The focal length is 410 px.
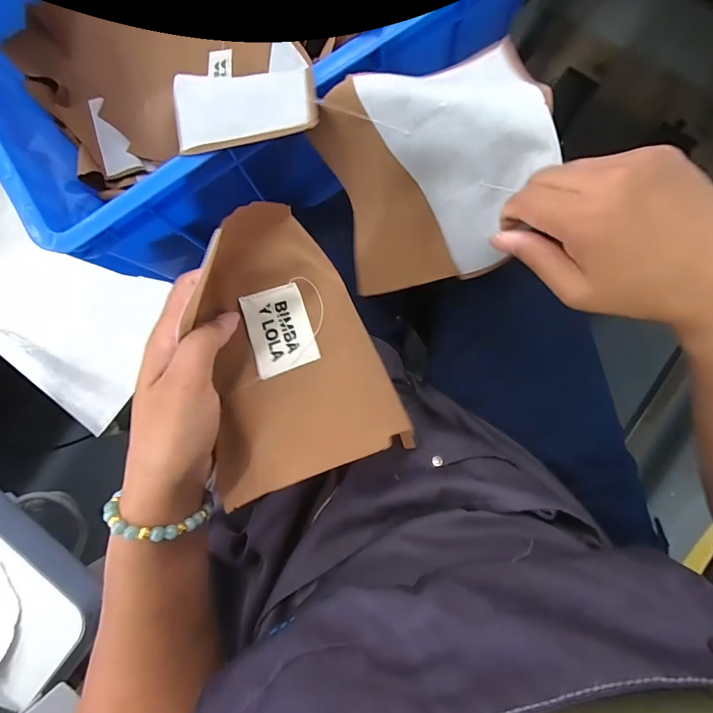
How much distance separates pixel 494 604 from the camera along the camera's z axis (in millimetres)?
186

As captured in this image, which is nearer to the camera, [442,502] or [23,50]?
[442,502]

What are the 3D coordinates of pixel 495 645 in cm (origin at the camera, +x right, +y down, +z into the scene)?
(5.7, 11.8, 16.5)

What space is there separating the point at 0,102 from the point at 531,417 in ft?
1.950

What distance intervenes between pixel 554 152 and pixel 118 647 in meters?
0.393

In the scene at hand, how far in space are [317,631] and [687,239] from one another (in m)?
0.259

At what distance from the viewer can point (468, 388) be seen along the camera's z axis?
422 mm

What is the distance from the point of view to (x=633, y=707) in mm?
155

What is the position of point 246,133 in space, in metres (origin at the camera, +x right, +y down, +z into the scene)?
(-0.095, -0.193, 0.350)

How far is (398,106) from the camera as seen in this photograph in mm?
287

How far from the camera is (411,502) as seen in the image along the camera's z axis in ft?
0.997

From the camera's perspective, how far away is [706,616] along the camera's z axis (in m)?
0.173

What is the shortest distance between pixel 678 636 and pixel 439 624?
3.83 inches

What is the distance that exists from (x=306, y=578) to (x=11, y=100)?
1.786 feet

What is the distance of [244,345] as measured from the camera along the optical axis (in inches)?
10.45

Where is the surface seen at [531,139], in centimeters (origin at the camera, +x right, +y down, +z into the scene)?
(10.7, -13.2, 24.7)

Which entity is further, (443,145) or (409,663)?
(443,145)

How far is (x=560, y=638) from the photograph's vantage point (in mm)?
165

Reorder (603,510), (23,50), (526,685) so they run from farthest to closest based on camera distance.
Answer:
(23,50) > (603,510) > (526,685)

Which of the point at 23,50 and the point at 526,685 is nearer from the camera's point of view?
the point at 526,685

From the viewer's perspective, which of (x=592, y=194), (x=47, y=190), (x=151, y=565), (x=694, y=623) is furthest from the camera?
(x=47, y=190)

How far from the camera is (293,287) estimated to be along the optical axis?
0.277m

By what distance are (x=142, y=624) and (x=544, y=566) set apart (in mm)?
236
